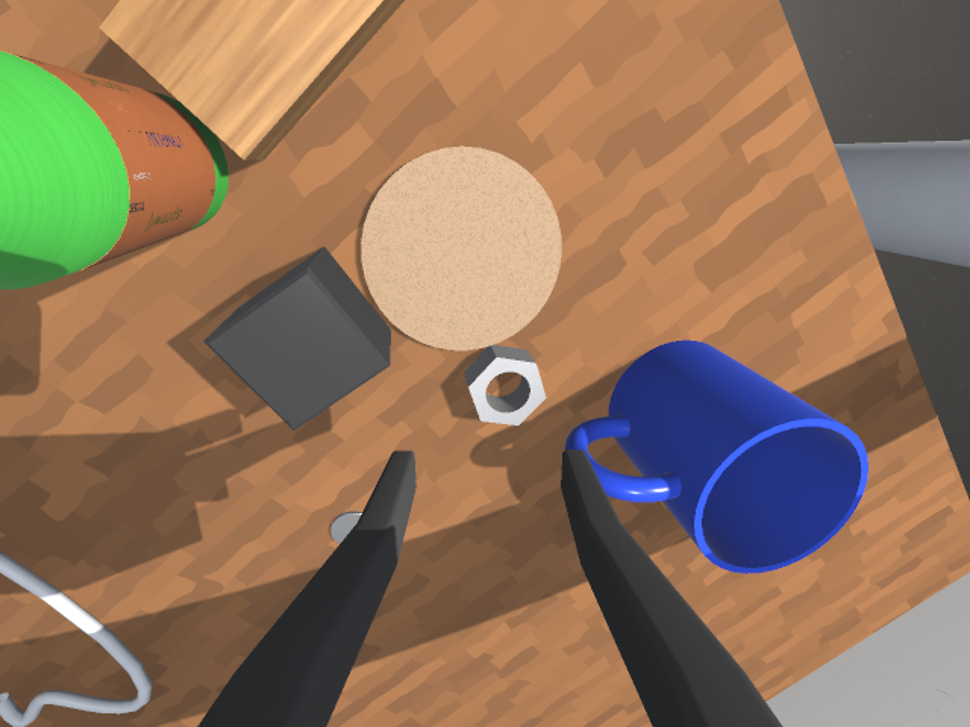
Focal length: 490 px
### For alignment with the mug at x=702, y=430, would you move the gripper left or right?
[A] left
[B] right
B

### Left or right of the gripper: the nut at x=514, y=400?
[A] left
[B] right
B

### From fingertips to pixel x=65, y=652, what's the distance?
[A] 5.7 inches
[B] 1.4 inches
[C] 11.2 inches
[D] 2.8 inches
C

